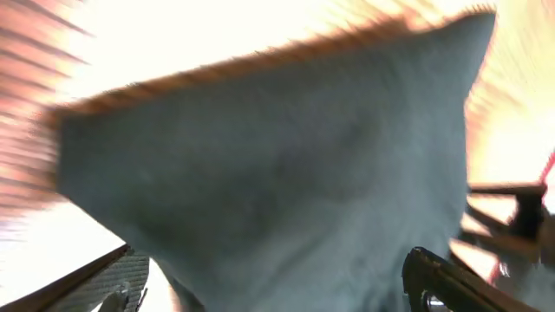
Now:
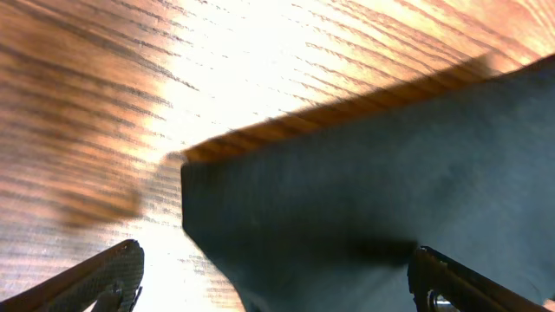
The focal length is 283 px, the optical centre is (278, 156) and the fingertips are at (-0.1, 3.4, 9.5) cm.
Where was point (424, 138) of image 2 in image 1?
[332, 86]
